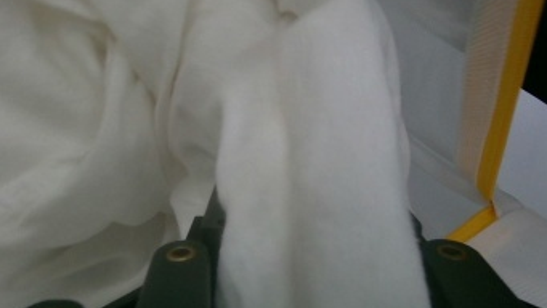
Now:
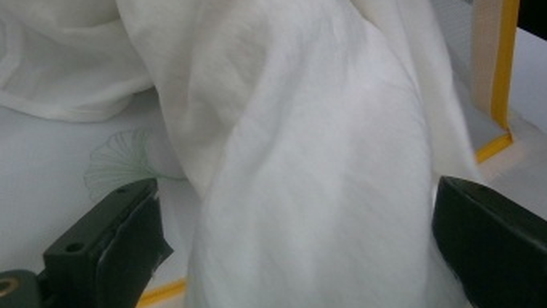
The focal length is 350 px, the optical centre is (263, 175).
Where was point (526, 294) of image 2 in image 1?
on the gripper
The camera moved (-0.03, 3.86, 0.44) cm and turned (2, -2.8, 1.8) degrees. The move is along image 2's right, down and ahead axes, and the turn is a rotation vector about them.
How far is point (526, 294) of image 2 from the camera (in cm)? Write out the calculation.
Same point in image 1: it moves with the camera, so can't triangulate
Depth ~ 6.5 cm
